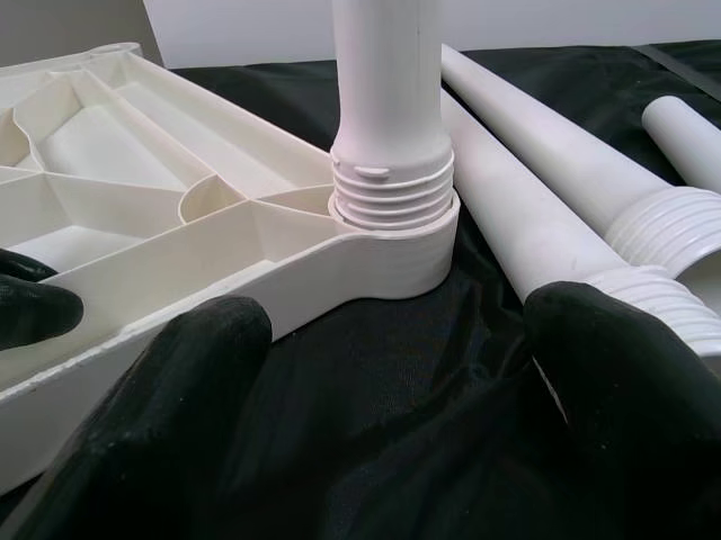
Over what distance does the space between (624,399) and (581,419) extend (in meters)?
0.01

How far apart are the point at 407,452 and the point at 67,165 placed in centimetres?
29.8

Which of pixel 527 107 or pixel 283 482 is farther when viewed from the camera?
pixel 527 107

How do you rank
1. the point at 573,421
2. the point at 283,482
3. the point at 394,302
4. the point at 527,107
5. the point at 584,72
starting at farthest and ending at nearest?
the point at 584,72, the point at 527,107, the point at 394,302, the point at 283,482, the point at 573,421

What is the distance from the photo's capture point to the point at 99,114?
38.1cm

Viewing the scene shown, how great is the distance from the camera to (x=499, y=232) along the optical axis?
6.83 inches

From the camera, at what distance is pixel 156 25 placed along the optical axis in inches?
19.27

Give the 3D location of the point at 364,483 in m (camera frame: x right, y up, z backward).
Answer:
(0.001, -0.059, -0.122)

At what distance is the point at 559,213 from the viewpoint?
0.16 meters

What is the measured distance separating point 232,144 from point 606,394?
0.904 ft

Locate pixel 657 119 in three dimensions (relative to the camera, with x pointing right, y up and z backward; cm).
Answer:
(17.2, 8.4, -25.9)

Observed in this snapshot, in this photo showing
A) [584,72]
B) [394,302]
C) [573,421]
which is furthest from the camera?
[584,72]

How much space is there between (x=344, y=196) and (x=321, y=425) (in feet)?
0.25

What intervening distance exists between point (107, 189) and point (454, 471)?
0.665ft

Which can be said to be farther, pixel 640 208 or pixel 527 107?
pixel 527 107

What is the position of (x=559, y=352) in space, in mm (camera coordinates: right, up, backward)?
(38, -17, -85)

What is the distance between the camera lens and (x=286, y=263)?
148mm

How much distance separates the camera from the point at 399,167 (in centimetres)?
14.7

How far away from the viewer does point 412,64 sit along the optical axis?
0.429ft

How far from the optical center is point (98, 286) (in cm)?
15.7

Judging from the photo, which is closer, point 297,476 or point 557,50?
point 297,476

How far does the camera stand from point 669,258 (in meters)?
0.13

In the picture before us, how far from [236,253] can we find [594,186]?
0.15 metres
